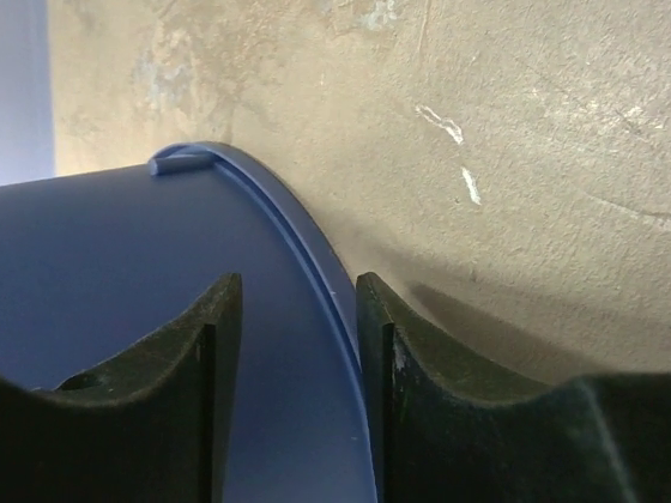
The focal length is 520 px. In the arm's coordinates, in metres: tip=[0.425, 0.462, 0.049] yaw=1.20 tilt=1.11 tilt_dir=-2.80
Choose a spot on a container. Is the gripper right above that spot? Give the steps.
Container: pixel (8, 280)
Where the gripper would land: (367, 263)
Error right in the image ≈ -0.053 m
Error up in the image ≈ -0.001 m
Image right, in the arm's axes = (cos(yaw), sin(yaw)) = (cos(1.20), sin(1.20)) = (0.362, 0.932)
Image up, in the arm's axes = (-sin(yaw), cos(yaw)) = (-0.932, 0.362)
Move = error right × image right + error up × image up = -0.053 × (0.362, 0.932) + (-0.001) × (-0.932, 0.362) = (-0.018, -0.050) m
Target = tip + move = (0.425, 0.462) + (-0.018, -0.050) = (0.407, 0.412) m
Length of the move = √((-0.018)² + (-0.050)²) = 0.053 m
Lined up (within 0.02 m)? 0.053 ≥ 0.02, so no
